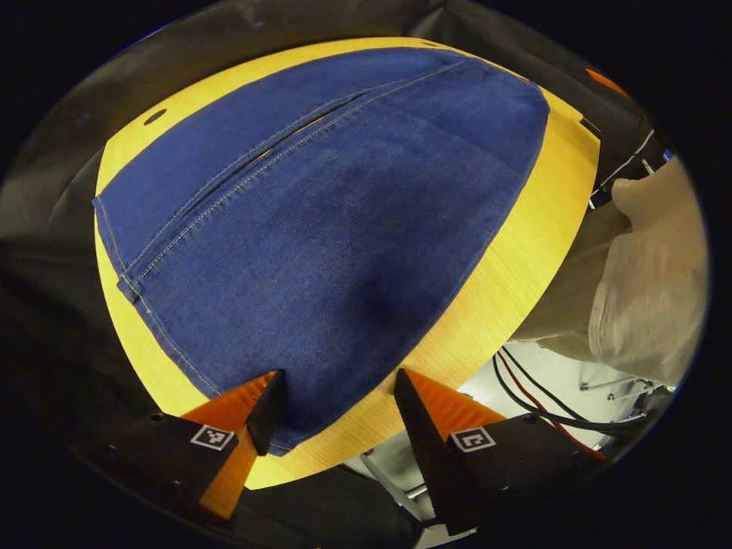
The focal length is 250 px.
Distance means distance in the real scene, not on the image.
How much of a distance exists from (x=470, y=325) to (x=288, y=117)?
10.00 inches

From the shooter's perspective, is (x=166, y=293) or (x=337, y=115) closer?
(x=166, y=293)

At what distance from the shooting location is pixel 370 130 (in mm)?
167

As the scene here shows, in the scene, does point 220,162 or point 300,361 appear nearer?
point 300,361

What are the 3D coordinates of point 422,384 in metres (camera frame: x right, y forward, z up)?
(0.031, 0.113, -0.064)

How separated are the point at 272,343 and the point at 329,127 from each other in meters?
0.189

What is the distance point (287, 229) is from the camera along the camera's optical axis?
14.4 centimetres

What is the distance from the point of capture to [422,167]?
158 millimetres

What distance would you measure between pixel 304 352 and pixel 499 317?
127mm

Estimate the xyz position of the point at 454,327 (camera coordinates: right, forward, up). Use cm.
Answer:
(5.6, 14.3, -3.7)

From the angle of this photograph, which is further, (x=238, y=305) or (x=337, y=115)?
(x=337, y=115)

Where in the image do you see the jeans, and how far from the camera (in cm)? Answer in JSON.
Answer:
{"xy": [315, 221], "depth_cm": 14.5}

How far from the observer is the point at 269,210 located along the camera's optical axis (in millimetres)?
147

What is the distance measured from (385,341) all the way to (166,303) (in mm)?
153

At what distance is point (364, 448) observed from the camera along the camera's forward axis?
4.99 inches

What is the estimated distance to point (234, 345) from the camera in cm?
12.7

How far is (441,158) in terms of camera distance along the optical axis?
162 mm

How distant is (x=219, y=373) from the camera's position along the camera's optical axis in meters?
0.121
